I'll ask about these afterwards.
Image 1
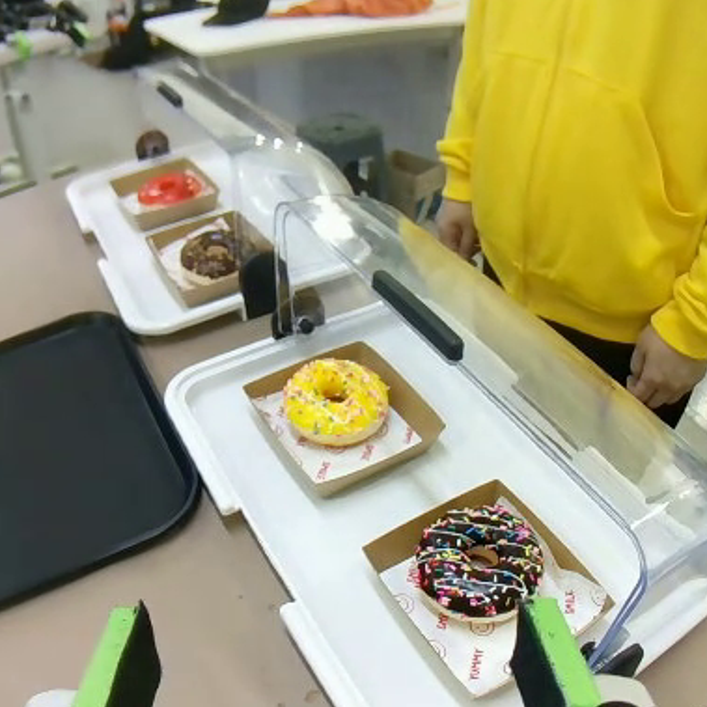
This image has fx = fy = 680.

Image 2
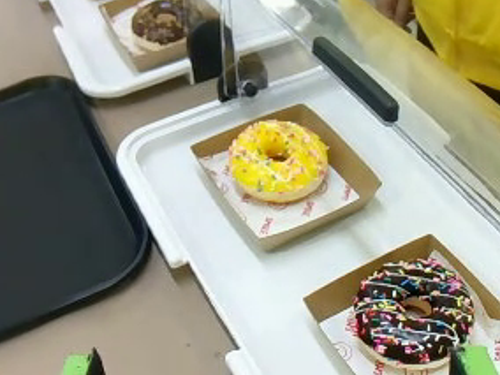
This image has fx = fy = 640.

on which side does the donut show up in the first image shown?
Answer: right
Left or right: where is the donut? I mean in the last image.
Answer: right
